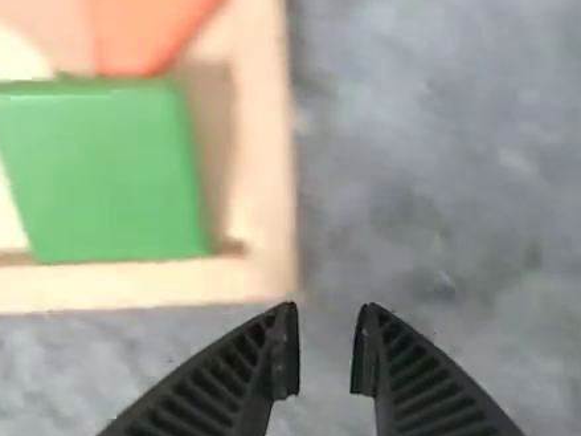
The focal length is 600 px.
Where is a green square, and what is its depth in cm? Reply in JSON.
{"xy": [97, 168], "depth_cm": 11.9}
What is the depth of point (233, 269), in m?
0.133
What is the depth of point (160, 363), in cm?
14.3
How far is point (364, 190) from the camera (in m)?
0.139
